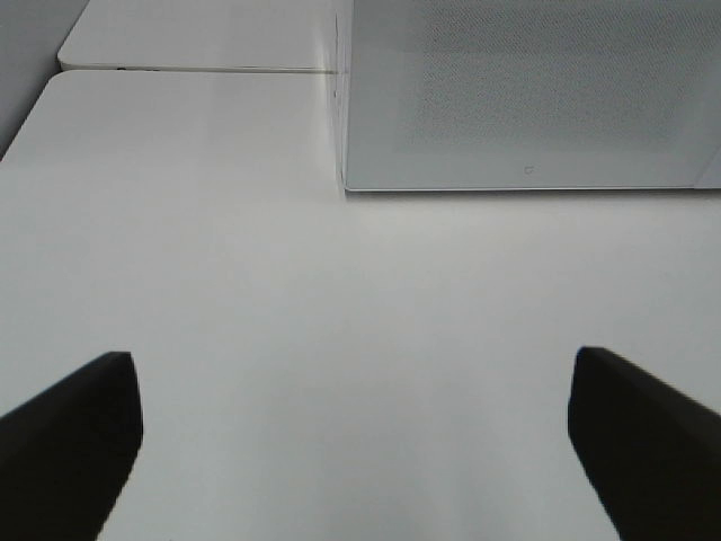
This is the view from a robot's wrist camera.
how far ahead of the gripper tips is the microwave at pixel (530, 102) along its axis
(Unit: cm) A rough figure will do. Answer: 33
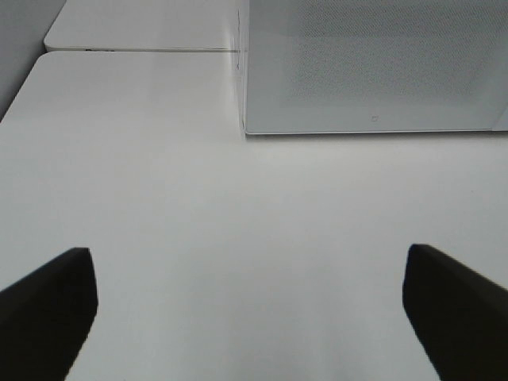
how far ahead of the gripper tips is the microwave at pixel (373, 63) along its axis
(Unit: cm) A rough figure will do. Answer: 35
